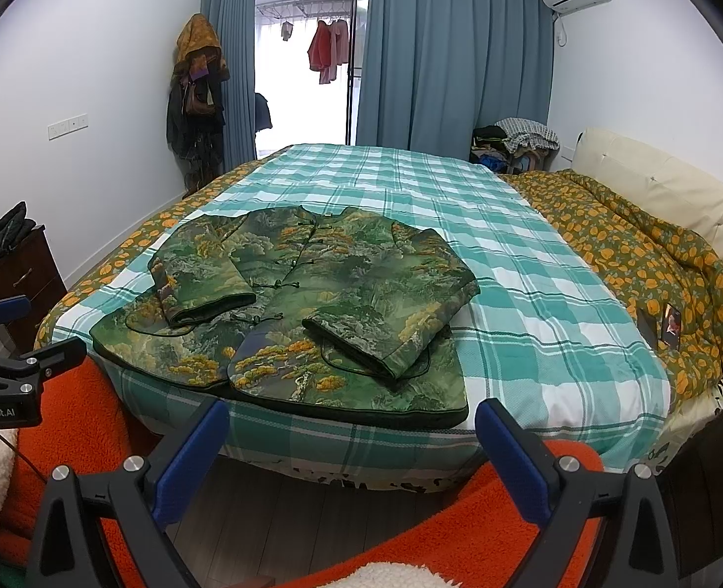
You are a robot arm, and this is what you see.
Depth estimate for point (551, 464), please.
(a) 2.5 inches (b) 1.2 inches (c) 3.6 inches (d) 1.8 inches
(a)
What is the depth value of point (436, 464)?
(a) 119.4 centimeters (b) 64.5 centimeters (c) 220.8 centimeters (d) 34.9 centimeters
(d)
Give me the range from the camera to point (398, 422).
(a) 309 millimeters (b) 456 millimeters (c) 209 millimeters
(a)
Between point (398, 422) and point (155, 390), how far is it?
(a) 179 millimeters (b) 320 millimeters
(b)
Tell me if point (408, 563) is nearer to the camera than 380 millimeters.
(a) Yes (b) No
(a)
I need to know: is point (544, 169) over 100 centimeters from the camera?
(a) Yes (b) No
(a)
